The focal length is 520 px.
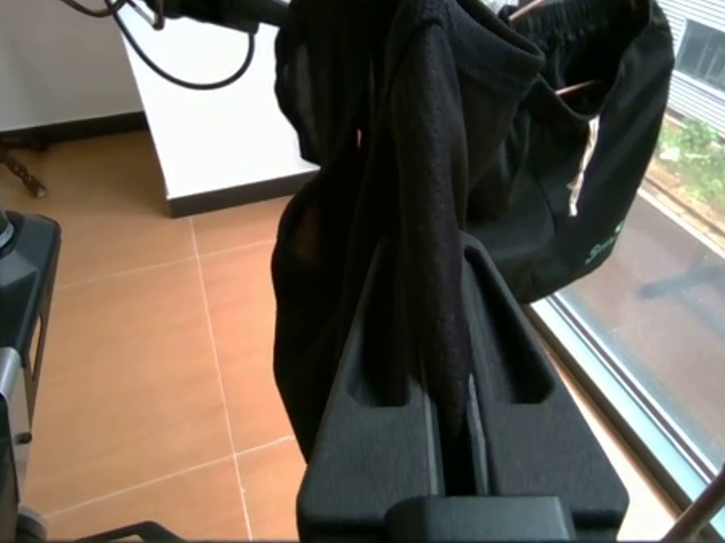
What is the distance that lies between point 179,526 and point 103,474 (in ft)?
0.755

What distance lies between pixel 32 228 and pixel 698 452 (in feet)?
4.530

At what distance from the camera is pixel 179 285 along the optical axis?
1.636 m

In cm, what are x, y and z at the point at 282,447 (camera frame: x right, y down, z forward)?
(-18.9, 41.6, 124.5)

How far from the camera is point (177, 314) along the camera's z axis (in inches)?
60.87

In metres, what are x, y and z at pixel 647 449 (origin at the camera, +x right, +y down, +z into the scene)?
(0.679, 0.424, 1.204)

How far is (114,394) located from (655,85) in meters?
1.345

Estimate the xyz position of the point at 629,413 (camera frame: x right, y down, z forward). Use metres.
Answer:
(0.671, 0.358, 1.272)

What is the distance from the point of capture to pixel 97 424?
129.1 centimetres

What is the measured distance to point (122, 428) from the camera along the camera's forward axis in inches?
50.52

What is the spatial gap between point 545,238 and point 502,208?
95mm

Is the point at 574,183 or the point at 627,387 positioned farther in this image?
the point at 627,387

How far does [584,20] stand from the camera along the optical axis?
0.502 metres

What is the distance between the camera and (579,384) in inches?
55.45

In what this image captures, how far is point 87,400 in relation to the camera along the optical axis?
1340 mm

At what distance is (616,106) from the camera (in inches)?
21.28

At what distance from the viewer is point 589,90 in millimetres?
532

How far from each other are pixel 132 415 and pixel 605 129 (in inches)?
48.54

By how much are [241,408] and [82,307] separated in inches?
24.68

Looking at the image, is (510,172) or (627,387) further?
(627,387)

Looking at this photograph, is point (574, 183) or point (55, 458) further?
point (55, 458)
